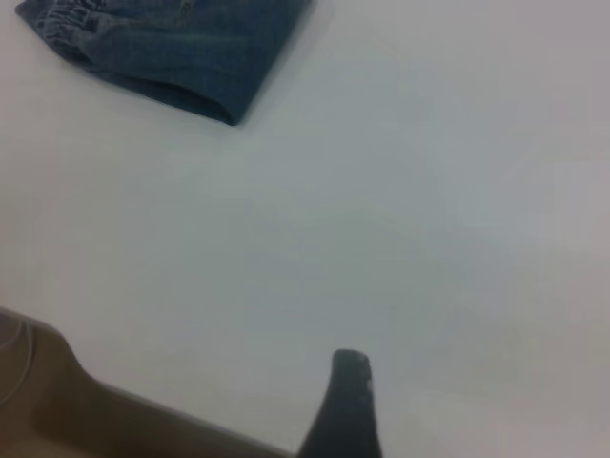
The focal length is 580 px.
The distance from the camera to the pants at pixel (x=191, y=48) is 53.9 cm.
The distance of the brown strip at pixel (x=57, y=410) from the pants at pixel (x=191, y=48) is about 33.1 cm.
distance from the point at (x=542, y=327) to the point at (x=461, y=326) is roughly 5.7 cm
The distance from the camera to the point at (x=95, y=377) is 40.6 cm.
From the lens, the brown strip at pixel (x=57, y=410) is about 39.4 cm away.
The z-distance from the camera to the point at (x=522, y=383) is 39.8 cm.
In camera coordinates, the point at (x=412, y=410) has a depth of 39.0 cm.
